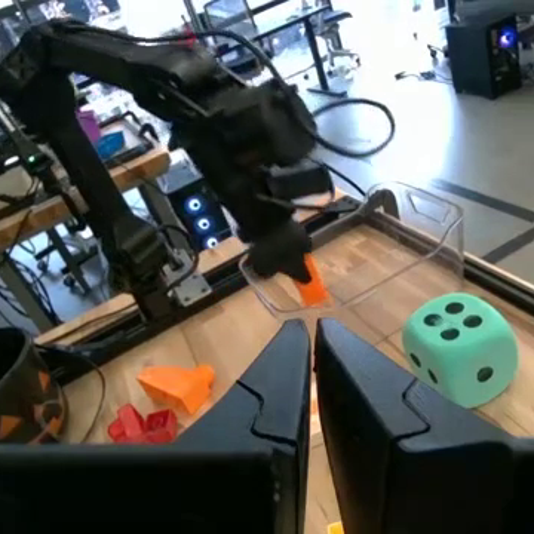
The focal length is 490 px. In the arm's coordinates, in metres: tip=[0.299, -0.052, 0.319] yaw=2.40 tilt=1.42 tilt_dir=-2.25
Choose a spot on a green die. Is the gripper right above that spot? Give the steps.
Green die: pixel (459, 338)
Spot straight below the gripper: below the picture
Gap right in the picture ≈ 0.069 m
Gap up in the picture ≈ 0.260 m
Picture right, in the arm's axes = (cos(yaw), sin(yaw)) = (cos(2.40), sin(2.40)) = (-0.737, 0.675)
Picture up, in the arm's axes = (-sin(yaw), cos(yaw)) = (-0.675, -0.737)
Move = gap right · picture right + gap up · picture up = 0.069 · (-0.737, 0.675) + 0.260 · (-0.675, -0.737) = (-0.226, -0.145) m
Goal = tip + move = (0.299, -0.052) + (-0.226, -0.145) = (0.073, -0.197) m
Distance to move = √((-0.226)² + (-0.145)²) = 0.269 m
Lined up (within 0.02 m)? 0.269 ≥ 0.02, so no
